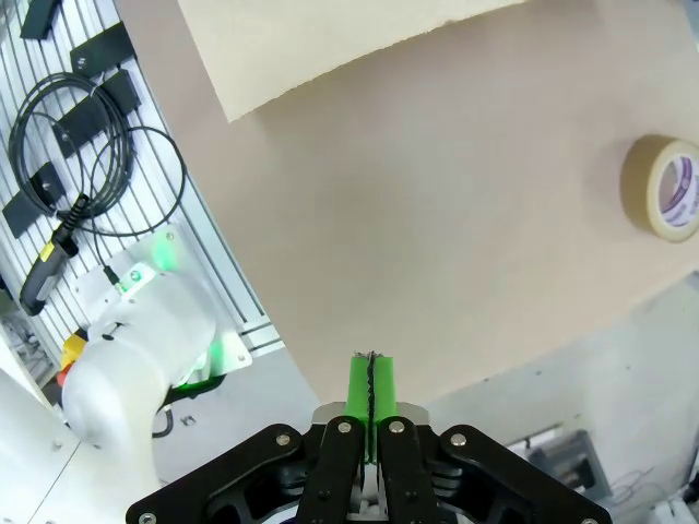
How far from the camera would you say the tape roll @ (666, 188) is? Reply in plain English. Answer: I'd say 35.3 cm.
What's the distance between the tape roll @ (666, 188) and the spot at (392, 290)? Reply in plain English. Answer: About 34.8 cm apart.
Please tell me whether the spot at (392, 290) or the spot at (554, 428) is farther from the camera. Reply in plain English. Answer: The spot at (554, 428) is farther.
